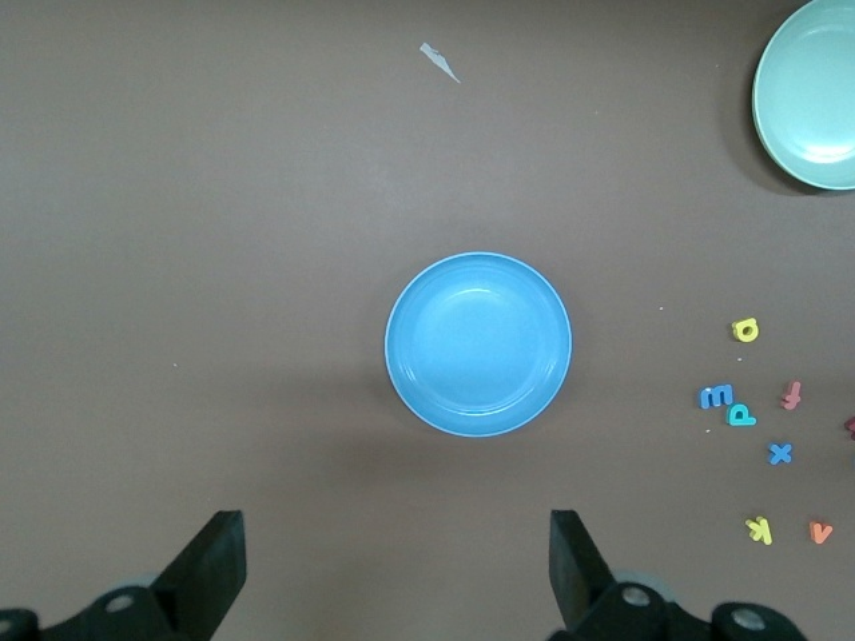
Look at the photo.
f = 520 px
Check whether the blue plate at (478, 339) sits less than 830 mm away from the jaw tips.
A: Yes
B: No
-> A
